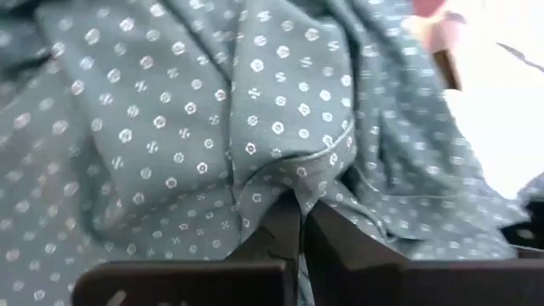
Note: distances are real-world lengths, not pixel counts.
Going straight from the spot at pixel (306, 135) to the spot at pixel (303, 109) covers 1 cm.
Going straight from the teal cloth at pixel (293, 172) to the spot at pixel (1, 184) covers 11 cm.
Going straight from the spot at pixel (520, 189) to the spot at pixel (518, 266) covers 15 cm.
